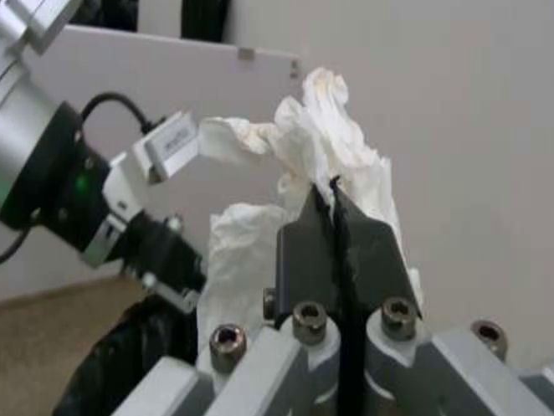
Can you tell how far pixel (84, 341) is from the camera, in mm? 765
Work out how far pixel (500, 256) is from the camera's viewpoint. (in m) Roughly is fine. 0.70
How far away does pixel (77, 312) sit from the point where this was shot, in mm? 812
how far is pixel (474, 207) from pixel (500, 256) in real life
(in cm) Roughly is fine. 8
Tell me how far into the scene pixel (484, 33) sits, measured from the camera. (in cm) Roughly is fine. 70
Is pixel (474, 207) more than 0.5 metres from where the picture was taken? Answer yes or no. Yes.
